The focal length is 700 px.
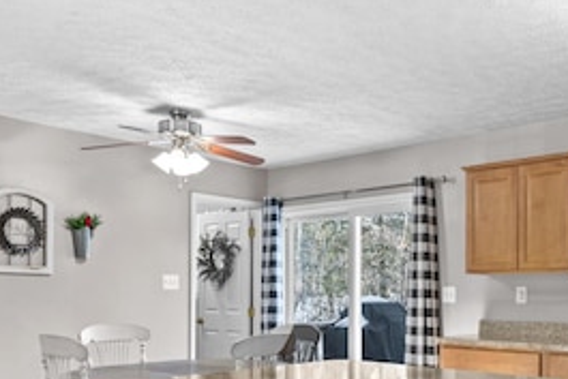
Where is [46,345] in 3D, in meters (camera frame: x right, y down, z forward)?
(-1.21, 0.81, 3.67)

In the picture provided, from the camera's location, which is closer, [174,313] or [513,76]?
[513,76]

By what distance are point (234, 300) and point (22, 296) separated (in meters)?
2.11

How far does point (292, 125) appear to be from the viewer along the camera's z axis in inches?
197

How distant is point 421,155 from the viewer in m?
5.44

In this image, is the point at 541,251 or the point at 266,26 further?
the point at 541,251

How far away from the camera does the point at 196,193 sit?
20.0 ft

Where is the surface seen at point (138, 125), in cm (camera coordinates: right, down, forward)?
(-98, -41, 508)

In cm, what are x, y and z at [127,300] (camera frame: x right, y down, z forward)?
(-119, 87, 547)

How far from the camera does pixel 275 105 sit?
453 centimetres

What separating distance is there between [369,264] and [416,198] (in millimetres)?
859

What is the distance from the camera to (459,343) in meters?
4.37

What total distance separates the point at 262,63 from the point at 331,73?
15.3 inches

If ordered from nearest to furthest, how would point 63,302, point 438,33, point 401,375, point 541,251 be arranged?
point 401,375
point 438,33
point 541,251
point 63,302

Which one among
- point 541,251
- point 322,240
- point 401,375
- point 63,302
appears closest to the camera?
point 401,375

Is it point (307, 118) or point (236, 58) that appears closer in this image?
point (236, 58)

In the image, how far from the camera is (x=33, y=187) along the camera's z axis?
16.7 feet

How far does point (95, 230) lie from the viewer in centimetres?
535

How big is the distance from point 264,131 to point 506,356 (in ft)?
7.62

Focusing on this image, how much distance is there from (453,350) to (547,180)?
1232 mm

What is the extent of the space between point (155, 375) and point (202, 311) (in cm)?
315

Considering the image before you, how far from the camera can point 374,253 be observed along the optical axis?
582 cm

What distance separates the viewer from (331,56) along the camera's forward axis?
12.0 feet
